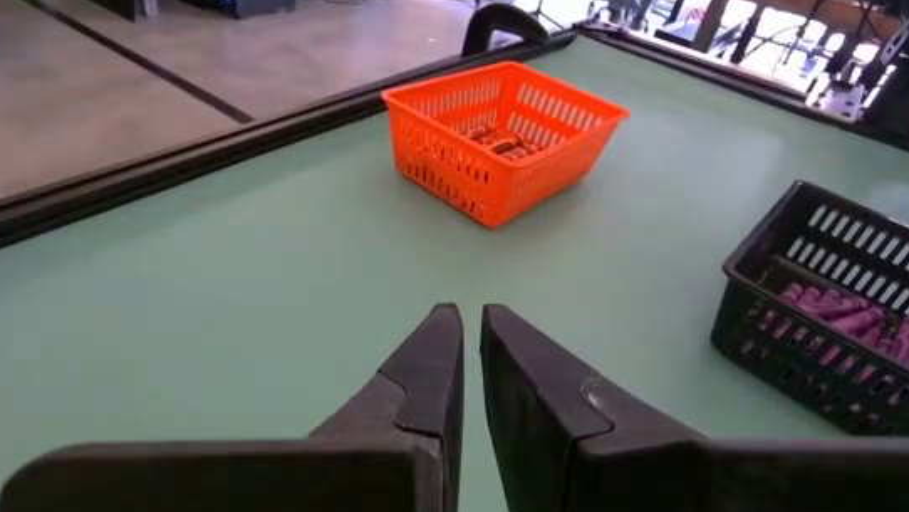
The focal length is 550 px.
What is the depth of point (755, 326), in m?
0.264
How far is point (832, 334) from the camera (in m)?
0.240
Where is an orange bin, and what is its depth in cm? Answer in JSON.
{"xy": [500, 131], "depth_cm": 46.0}
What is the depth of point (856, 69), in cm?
67.7
